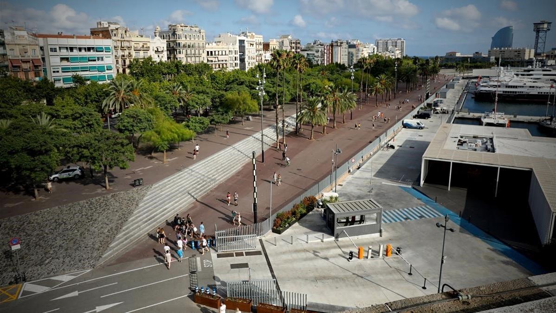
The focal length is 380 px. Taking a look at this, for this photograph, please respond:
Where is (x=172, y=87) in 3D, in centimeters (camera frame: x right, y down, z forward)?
(-1791, -1160, 6494)

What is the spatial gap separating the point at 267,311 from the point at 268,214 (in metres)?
13.5

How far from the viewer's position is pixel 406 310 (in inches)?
527

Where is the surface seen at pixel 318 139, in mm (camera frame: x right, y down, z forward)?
(6501, -2749, 61562)

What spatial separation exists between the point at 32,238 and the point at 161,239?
9.55m

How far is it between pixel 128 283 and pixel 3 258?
397 inches

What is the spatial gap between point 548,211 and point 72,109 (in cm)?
4989

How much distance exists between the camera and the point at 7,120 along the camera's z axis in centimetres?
4119

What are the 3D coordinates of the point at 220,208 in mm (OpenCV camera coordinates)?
(-5296, 4845, 35531)

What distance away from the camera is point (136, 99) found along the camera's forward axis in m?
55.1

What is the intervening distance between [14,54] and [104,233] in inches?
2650

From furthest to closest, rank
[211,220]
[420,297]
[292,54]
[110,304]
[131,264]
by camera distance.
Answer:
[292,54], [211,220], [131,264], [110,304], [420,297]

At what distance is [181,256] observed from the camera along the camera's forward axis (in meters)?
27.1

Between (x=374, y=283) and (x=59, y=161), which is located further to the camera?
(x=59, y=161)

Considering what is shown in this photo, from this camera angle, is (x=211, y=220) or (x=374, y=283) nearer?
(x=374, y=283)

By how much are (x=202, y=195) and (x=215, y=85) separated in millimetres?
45609

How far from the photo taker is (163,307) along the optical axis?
21.8 metres

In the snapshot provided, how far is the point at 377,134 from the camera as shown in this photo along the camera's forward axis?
6588 centimetres

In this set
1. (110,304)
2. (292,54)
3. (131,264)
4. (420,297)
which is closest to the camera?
(420,297)

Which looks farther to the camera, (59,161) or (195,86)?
(195,86)

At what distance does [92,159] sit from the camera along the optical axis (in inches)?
1407

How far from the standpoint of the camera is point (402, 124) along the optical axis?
239 feet

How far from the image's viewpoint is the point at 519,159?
39.0 meters
